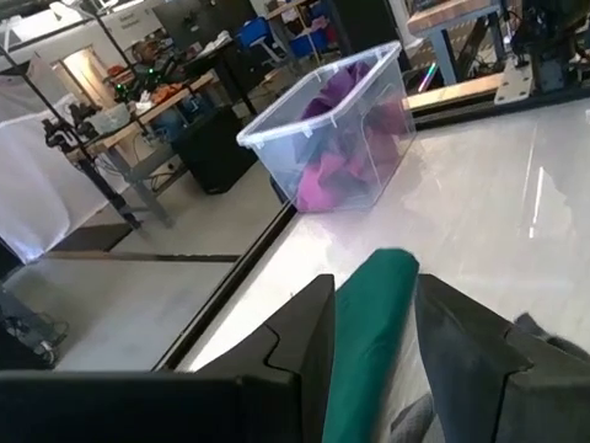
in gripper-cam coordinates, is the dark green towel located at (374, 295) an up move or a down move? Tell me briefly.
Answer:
Down from the camera's view.
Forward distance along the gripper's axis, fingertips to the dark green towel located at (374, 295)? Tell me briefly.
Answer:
That'd be 24.5 cm.
